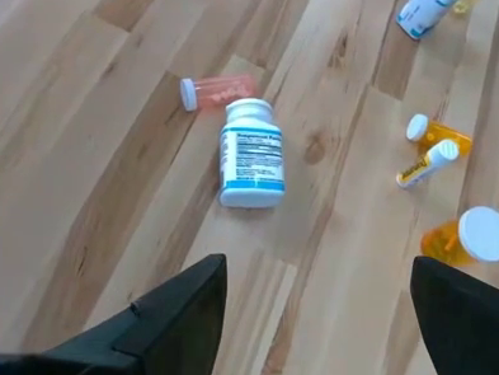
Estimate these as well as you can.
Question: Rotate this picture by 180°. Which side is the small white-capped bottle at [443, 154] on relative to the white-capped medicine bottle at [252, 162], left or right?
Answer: Left

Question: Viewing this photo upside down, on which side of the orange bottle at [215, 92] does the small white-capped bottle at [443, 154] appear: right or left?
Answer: Left

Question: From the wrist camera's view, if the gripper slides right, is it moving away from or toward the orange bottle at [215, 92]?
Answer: Away from

